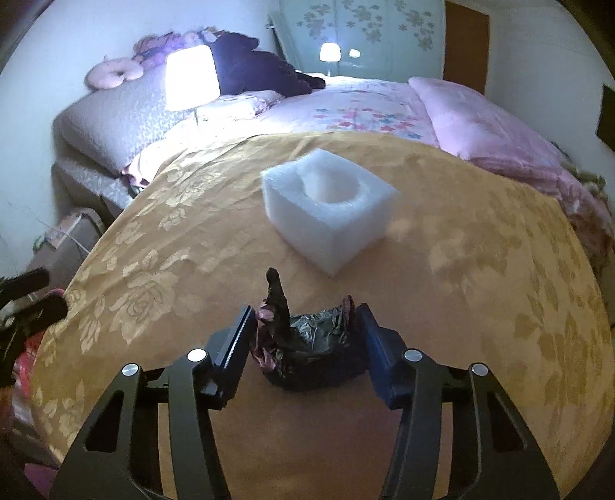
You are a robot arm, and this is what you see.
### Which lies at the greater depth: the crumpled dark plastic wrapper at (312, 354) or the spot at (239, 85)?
The spot at (239, 85), it's more distant.

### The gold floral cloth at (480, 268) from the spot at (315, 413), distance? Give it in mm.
Straight line: 154 millimetres.

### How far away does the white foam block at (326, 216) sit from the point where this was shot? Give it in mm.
Somewhere near 128 millimetres.

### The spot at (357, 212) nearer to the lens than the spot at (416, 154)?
yep

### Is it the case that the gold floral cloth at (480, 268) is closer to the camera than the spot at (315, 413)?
nope

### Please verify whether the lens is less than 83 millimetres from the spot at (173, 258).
nope

